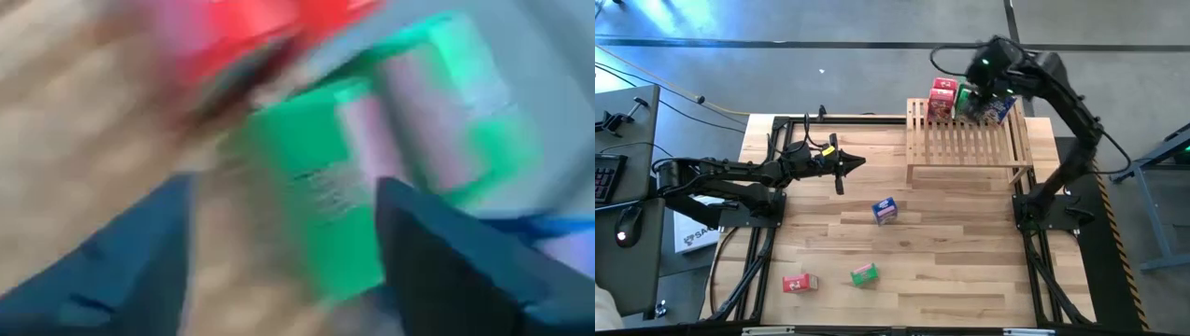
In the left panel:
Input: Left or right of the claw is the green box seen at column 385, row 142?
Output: Right.
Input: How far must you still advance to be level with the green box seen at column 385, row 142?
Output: 8.6 centimetres.
